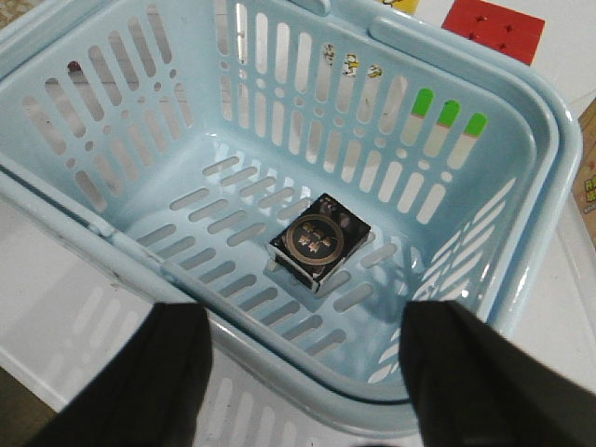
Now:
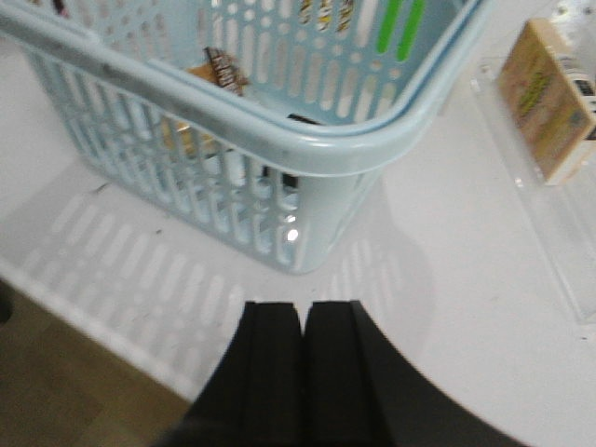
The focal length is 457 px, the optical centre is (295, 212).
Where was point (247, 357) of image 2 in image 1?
on the gripper
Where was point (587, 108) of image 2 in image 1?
out of view
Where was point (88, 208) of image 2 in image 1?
[105, 306]
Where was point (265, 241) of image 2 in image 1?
hidden
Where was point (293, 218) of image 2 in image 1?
hidden
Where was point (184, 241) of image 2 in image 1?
hidden
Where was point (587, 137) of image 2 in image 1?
out of view
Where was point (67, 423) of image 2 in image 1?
hidden
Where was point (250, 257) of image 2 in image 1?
hidden
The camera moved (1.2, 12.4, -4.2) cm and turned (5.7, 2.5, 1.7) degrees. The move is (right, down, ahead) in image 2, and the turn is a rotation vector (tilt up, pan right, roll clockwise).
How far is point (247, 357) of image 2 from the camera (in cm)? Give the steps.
In image 1: it moves with the camera, so can't triangulate
Depth by eye ≈ 9.0 cm
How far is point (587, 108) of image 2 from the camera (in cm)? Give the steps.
In image 1: out of view, so can't triangulate
Depth by eye ≈ 39.2 cm
